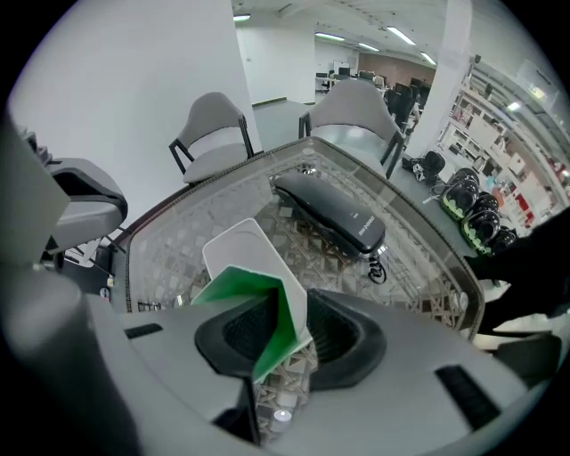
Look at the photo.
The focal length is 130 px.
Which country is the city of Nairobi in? Kenya
So how far away from us is the point seen at (233, 246) in this picture? 18.7 centimetres
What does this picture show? Your gripper is over a patterned table holding a black case and a white and green object, with grey chairs around it and an office in the background.
Give me the range from the camera to the point at (377, 223). 14.3 centimetres
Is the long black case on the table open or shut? Shut
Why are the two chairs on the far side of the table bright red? They aren't red; the two chairs on the far side of the table are grey.
